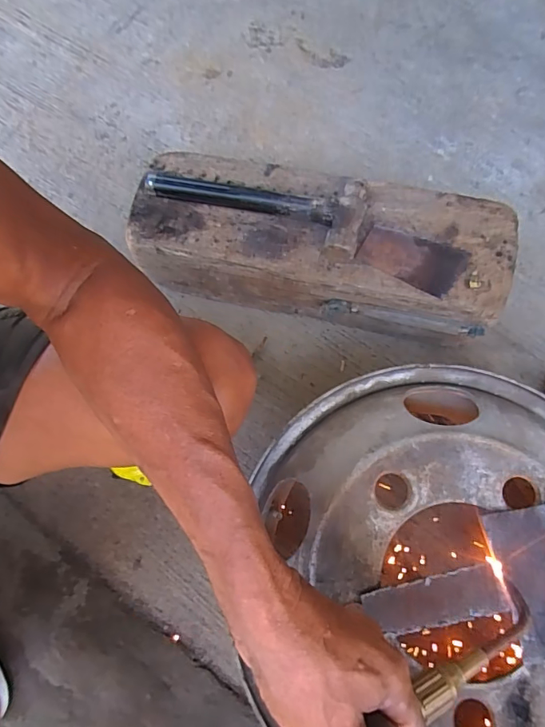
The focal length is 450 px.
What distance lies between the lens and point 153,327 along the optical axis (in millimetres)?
278

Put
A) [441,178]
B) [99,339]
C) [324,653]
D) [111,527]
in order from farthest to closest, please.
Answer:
[441,178], [111,527], [99,339], [324,653]

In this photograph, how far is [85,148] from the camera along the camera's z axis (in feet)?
2.517

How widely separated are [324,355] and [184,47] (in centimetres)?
62.0

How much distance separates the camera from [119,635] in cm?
56.3

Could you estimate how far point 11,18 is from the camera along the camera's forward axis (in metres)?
0.832

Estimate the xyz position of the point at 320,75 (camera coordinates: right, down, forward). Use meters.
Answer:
(0.086, -0.514, 0.803)

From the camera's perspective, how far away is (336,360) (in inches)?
26.63

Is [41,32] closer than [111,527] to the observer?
No

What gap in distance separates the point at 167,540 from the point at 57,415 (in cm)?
32.1

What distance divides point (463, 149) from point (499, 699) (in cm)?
77.1

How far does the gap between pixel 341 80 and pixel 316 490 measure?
0.727 metres

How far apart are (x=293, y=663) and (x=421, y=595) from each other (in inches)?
8.75

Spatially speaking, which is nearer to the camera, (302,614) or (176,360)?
(302,614)

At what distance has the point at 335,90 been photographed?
2.601ft

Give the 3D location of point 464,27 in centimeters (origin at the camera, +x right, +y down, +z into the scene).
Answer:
(35.6, -62.2, 83.3)

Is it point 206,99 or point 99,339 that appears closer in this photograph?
point 99,339

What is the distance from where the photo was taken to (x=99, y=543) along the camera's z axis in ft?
2.000

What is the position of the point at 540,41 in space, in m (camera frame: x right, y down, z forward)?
(0.491, -0.590, 0.825)

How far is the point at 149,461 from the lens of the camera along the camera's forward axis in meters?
0.276

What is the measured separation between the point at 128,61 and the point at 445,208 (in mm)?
637

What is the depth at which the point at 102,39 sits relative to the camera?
823mm

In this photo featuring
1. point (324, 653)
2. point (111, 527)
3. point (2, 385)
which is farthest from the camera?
point (111, 527)
